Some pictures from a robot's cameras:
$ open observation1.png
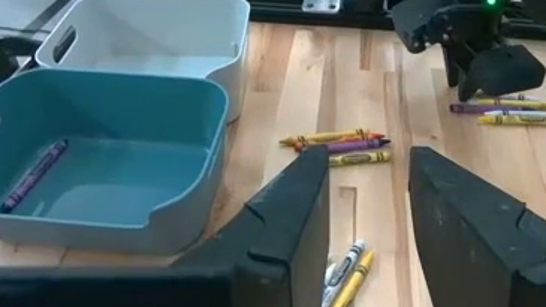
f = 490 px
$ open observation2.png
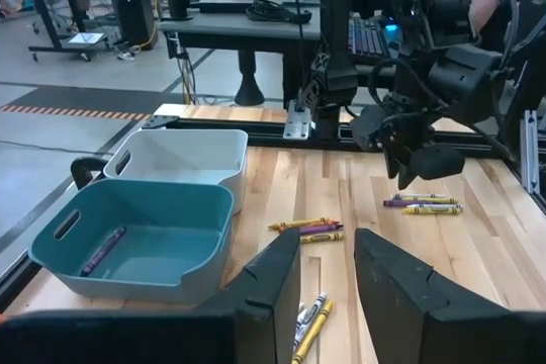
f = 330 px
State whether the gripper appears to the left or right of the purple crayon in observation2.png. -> Right
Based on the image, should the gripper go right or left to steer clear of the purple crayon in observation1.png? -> Right
